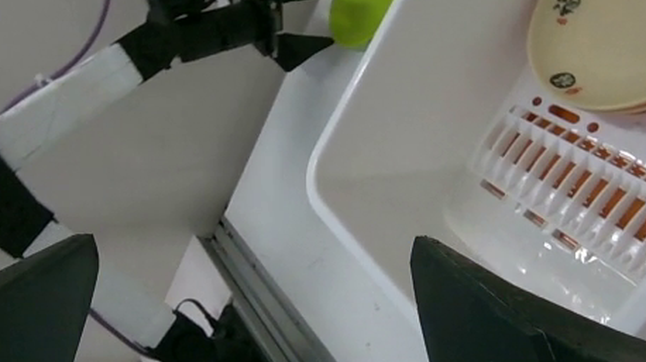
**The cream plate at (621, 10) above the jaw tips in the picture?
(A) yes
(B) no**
(A)

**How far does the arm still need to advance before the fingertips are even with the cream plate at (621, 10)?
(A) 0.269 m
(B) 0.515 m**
(A)

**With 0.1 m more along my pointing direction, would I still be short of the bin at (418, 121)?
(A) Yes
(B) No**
(A)

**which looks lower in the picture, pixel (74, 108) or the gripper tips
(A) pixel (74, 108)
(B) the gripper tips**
(B)

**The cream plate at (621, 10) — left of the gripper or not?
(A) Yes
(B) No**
(B)

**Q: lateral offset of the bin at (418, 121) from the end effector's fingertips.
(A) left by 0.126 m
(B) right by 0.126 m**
(B)

